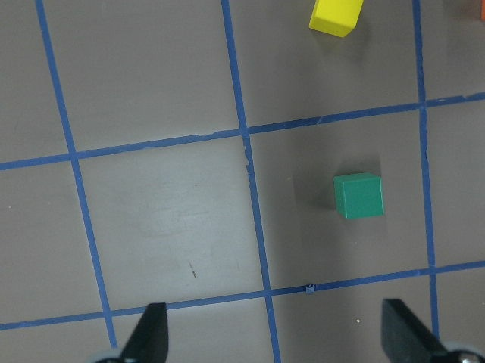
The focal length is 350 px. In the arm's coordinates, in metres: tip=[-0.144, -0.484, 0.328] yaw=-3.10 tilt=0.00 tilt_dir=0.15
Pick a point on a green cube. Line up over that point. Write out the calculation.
Green cube: pixel (358, 196)
Going straight down, the gripper lands at: (255, 196)
Error right in the picture ≈ 0.128 m
Error up in the picture ≈ 0.006 m
Picture right, in the arm's axes = (cos(yaw), sin(yaw)) = (cos(-3.10), sin(-3.10)) = (-0.999, -0.042)
Picture up, in the arm's axes = (-sin(yaw), cos(yaw)) = (0.042, -0.999)
Move = error right × picture right + error up × picture up = 0.128 × (-0.999, -0.042) + 0.006 × (0.042, -0.999) = (-0.128, -0.011) m
Goal = tip + move = (-0.144, -0.484) + (-0.128, -0.011) = (-0.272, -0.495) m
Distance to move = √((-0.128)² + (-0.011)²) = 0.128 m
Already lined up (within 0.02 m)? 0.128 ≥ 0.02, so no
